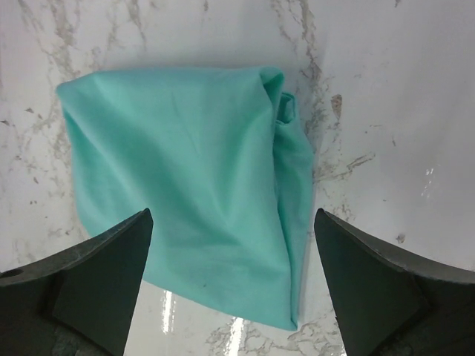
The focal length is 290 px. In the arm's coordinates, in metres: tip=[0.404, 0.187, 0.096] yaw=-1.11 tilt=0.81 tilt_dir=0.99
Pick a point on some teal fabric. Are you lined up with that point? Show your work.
Teal fabric: pixel (205, 147)
Going straight down, the gripper lands at: (274, 193)
Error right in the image ≈ -0.052 m
Error up in the image ≈ 0.030 m
Image right, in the arm's axes = (cos(yaw), sin(yaw)) = (cos(-1.11), sin(-1.11)) = (0.445, -0.896)
Image up, in the arm's axes = (-sin(yaw), cos(yaw)) = (0.896, 0.445)
Move = error right * image right + error up * image up = -0.052 * (0.445, -0.896) + 0.030 * (0.896, 0.445) = (0.004, 0.060) m
Goal = tip + move = (0.404, 0.187) + (0.004, 0.060) = (0.408, 0.247) m
Length of the move = sqrt(0.004^2 + 0.060^2) = 0.060 m
Lined up (within 0.02 m)? 0.060 >= 0.02, so no
